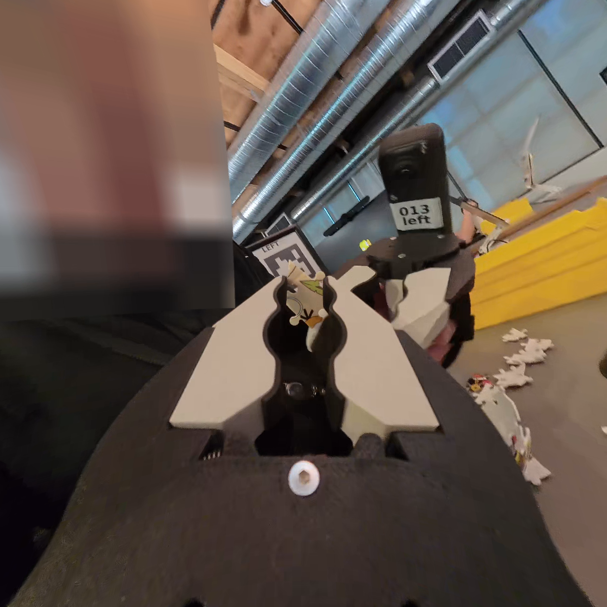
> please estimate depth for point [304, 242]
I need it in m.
1.00 metres
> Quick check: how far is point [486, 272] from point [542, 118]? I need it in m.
5.21 metres
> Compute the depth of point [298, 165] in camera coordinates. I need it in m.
3.60 metres
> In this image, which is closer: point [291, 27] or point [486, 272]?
Point [486, 272]
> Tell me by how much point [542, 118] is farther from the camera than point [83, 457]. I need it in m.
3.47 metres
